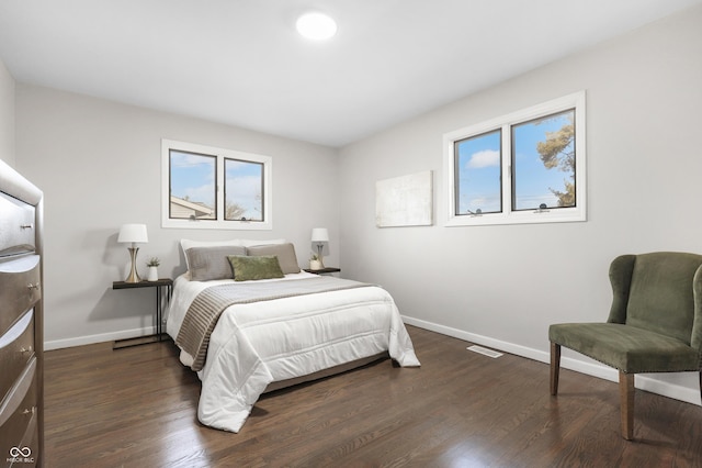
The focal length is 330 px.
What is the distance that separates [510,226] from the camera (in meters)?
3.14

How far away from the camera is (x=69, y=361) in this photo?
2.91 meters

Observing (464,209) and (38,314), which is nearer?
(38,314)

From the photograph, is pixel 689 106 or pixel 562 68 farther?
pixel 562 68

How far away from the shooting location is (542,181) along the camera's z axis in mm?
2998

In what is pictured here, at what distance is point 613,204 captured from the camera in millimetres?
2494

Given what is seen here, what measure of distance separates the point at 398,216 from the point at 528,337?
78.2 inches

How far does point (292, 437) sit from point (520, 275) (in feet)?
7.79

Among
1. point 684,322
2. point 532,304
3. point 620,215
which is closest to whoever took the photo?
point 684,322

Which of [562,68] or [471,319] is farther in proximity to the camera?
[471,319]

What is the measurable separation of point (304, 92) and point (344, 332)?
94.5 inches

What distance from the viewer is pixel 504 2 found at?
213 cm

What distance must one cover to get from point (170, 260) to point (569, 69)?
4.42 meters

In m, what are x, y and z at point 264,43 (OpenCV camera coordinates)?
(-0.66, -1.46, 2.54)

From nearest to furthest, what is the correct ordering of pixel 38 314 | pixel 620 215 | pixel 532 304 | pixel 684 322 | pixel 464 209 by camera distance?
1. pixel 38 314
2. pixel 684 322
3. pixel 620 215
4. pixel 532 304
5. pixel 464 209

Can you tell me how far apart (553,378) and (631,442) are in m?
0.53

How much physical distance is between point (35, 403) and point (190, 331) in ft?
5.06

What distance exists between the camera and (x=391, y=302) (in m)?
2.97

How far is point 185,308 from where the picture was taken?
2969 mm

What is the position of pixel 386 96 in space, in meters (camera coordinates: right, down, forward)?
(0.38, -1.46, 3.49)

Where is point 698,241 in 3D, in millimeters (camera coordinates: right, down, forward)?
(2238, 46, 2131)

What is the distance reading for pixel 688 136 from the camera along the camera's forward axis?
85.9 inches

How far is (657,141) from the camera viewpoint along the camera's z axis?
7.55 ft
